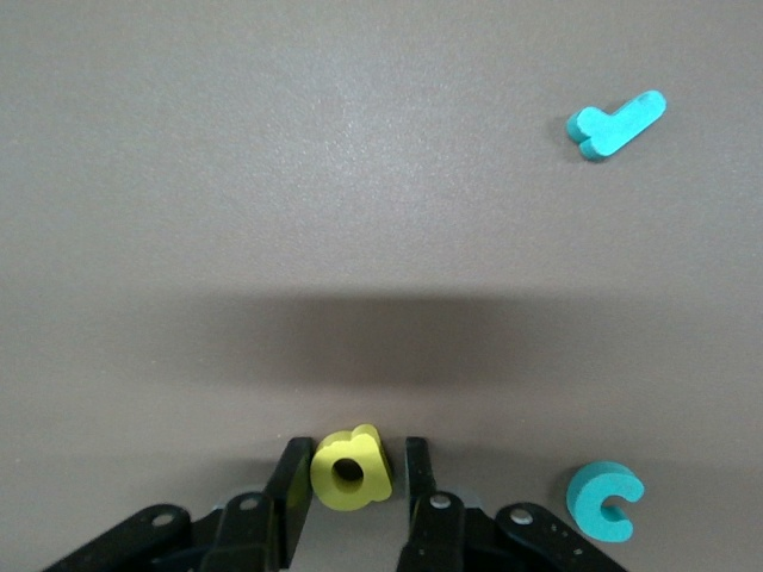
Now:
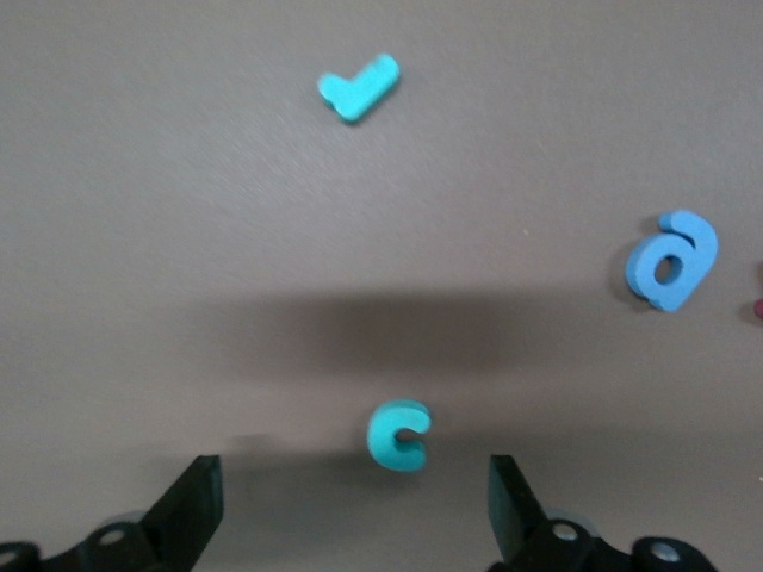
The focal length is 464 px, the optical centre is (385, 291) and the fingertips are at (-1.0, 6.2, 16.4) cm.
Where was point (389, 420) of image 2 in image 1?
[600, 486]
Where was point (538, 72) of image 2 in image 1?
out of view
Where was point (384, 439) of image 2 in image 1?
[591, 506]
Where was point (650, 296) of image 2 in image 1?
out of view
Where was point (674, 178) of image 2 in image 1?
out of view
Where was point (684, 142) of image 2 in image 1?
out of view
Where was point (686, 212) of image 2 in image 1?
out of view
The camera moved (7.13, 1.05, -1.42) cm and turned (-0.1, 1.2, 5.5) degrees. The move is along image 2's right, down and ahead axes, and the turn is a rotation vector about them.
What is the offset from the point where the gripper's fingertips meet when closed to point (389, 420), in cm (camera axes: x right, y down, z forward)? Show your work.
Same point in image 1: (600, 486)
Lens distortion: small
Corrected for the turn = (600, 486) rotated by (0.1, -1.2, -5.5) degrees = (606, 462)
Shift in x = 606 - 389 = 217 px
Pixels from centre = 606 - 385 = 221 px
Depth = (focal length * move right - pixels from centre * move ahead) / shift = (464 * 7.13 - 221 * (-1.42)) / 217 = (3308.32 - (-313.82)) / 217 = 3622.14 / 217 = 16.7 cm
Right of the camera = (x - centre x) * depth / focal length = (389 - 385) * 16.7 / 464 = 0.1 cm
Down from the camera = (y - centre y) * depth / focal length = (420 - 291) * 16.7 / 464 = 4.6 cm
Offset = (right, down, depth) - fingertips = (0.1, 4.6, 16.7) - (-1.0, 6.2, 16.4) = (1.1, -1.6, 0.3) cm
Is that point where the fingertips would close? maybe
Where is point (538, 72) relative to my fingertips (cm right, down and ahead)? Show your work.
Same point in image 1: out of view, so can't triangulate
Estimated depth: about 15.9 cm
Right of the camera = (x - centre x) * depth / focal length = (538 - 385) * 15.9 / 464 = 5.2 cm
Down from the camera = (y - centre y) * depth / focal length = (72 - 291) * 15.9 / 464 = -7.5 cm
Offset = (right, down, depth) - fingertips = (5.2, -7.5, 15.9) - (-1.0, 6.2, 16.4) = (6.2, -13.7, -0.5) cm
Is that point where the fingertips would close? no
